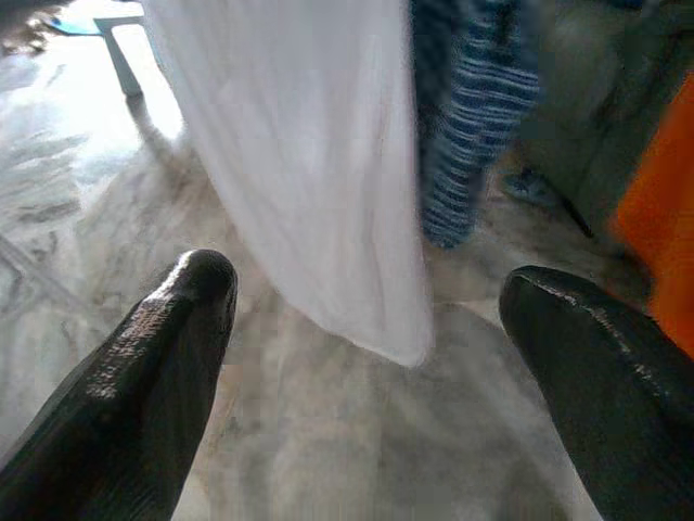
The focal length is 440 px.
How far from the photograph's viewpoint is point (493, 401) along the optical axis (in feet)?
2.561

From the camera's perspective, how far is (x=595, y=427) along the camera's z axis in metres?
0.070

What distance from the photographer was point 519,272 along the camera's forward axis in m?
0.096

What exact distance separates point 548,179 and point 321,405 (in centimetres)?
67.6

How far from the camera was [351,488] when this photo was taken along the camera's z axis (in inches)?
27.66

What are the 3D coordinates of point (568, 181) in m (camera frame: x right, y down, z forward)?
(0.447, -0.162, 0.906)

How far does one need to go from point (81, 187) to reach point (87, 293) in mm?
432

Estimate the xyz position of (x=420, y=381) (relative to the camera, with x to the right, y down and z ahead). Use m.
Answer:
(0.127, 0.221, 0.810)

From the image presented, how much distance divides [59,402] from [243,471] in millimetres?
767

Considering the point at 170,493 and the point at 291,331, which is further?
the point at 291,331

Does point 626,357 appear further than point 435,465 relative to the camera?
No

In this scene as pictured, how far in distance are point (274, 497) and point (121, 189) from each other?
0.956 meters

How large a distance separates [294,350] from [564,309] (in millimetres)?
819

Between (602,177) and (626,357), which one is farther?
(602,177)

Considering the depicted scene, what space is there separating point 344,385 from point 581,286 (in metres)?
0.768

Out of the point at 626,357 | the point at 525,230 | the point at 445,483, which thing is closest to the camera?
the point at 626,357

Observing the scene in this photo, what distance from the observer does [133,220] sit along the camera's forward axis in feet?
3.807

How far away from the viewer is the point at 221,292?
0.089 metres

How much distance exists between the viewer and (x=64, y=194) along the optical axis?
1.270m

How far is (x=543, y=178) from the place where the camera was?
3.228 feet

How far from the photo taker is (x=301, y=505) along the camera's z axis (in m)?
0.694

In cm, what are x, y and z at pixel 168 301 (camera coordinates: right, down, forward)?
(-3.1, 0.7, 7.4)

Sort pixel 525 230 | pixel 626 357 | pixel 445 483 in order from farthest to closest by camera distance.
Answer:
1. pixel 525 230
2. pixel 445 483
3. pixel 626 357
